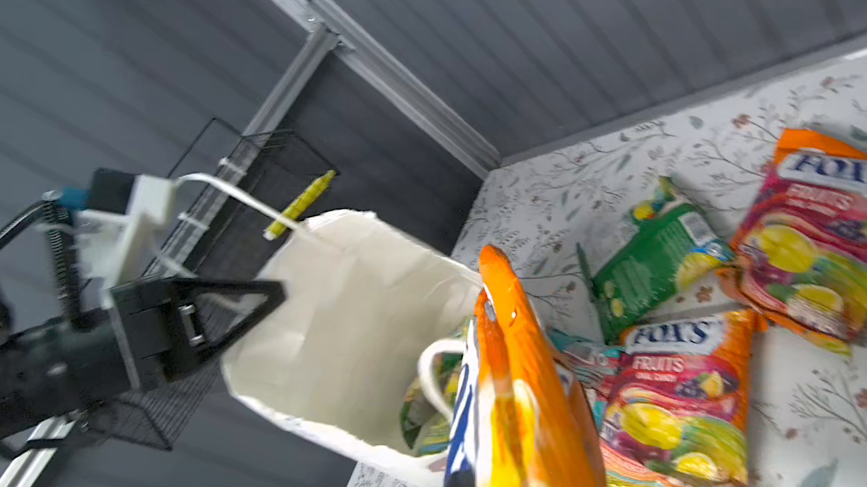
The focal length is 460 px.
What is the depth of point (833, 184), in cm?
34.3
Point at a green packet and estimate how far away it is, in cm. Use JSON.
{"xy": [652, 253], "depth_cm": 44.7}
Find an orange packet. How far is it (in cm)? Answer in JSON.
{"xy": [839, 216], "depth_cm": 32.9}
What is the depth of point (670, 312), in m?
0.437
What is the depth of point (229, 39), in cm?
69.4
